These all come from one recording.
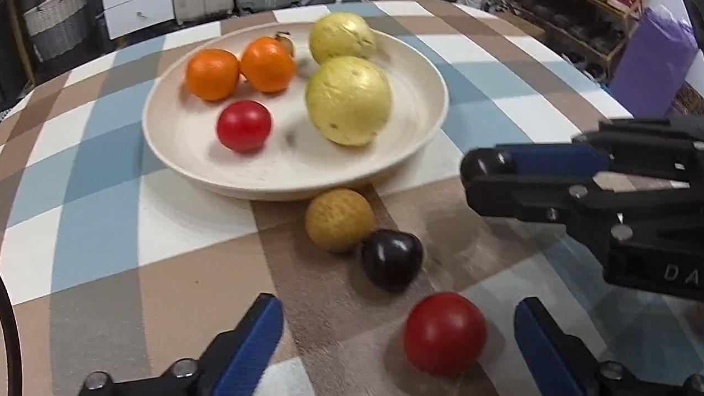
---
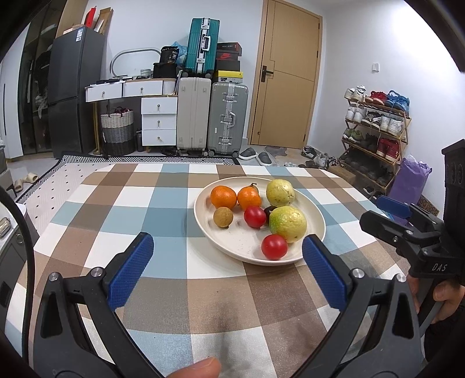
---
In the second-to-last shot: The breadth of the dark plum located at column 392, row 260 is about 1.2 in.
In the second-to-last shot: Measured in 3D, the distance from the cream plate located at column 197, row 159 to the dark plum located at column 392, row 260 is 6.1 in.
